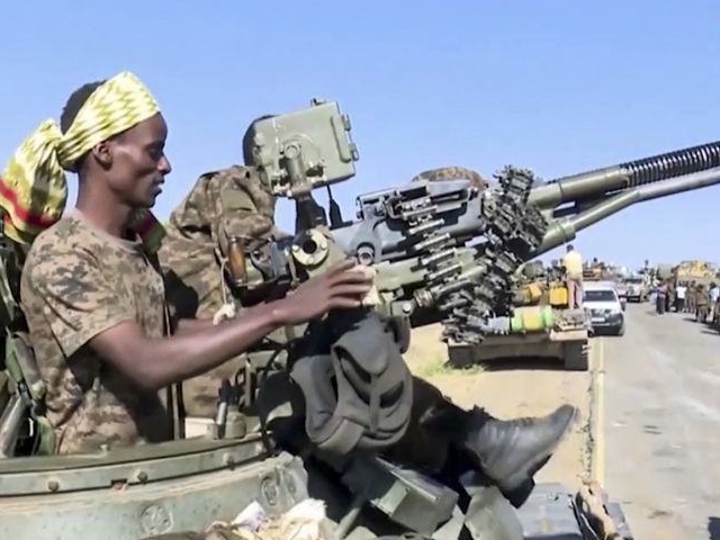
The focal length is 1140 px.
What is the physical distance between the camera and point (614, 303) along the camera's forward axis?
33.6m

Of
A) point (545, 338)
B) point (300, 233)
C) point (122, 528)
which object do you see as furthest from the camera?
point (545, 338)

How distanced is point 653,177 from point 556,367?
1735cm

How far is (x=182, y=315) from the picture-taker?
393 cm

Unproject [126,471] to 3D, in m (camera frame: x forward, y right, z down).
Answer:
(2.88, -0.60, 0.52)

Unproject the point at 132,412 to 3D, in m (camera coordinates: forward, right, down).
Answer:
(3.07, -0.62, 0.39)

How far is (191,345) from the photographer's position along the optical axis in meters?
2.79

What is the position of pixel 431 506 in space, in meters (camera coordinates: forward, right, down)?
(3.52, 0.22, 0.73)

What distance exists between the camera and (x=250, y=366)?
3.76m

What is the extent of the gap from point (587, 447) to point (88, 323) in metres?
9.16

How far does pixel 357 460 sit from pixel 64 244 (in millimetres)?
1112

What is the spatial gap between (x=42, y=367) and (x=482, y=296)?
4.67 ft

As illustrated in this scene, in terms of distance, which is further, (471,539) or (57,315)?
(471,539)

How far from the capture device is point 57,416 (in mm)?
3050

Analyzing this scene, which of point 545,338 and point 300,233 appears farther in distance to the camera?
point 545,338

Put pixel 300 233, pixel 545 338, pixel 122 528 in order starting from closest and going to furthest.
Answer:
pixel 122 528
pixel 300 233
pixel 545 338

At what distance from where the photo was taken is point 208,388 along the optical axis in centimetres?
398

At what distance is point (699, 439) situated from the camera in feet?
49.9

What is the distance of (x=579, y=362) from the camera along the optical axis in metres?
22.2

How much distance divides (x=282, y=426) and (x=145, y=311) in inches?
22.3

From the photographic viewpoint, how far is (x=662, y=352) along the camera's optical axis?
28.3m

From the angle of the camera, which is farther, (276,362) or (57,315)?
(276,362)

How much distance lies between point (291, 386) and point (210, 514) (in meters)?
0.51
